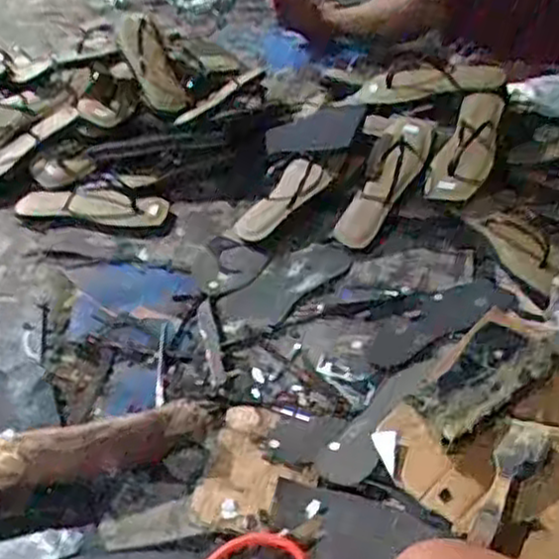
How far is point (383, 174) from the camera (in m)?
1.12
